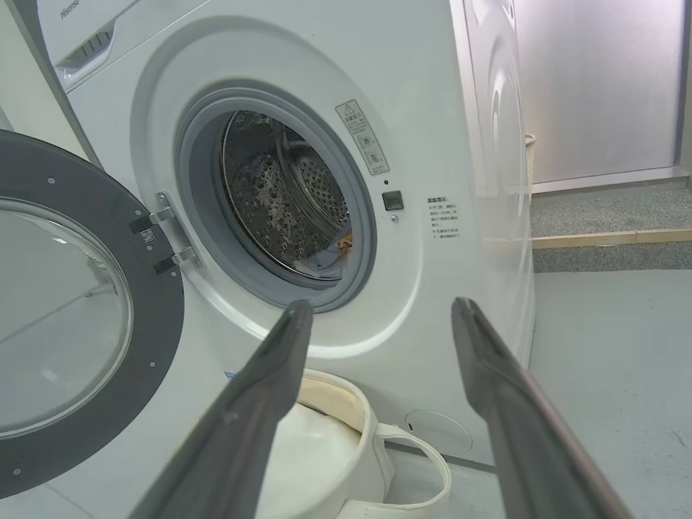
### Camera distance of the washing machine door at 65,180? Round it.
Relative to the camera, the washing machine door at 65,180 sits at a depth of 51 centimeters.

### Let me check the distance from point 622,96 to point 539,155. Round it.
Between point 622,96 and point 539,155, the distance is 28 centimeters.

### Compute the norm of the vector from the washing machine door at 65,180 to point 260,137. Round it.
Straight-line distance, the washing machine door at 65,180 to point 260,137: 34 centimeters.

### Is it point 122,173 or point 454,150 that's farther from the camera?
Of point 122,173 and point 454,150, the more remote from the camera is point 122,173.

